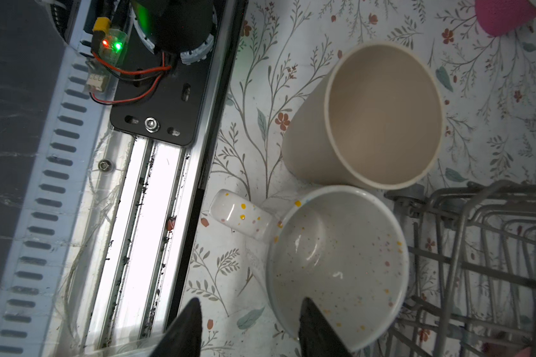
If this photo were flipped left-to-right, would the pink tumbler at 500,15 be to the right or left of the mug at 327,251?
Left
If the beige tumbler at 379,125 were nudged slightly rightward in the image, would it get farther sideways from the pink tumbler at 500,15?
No
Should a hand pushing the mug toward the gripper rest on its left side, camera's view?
No
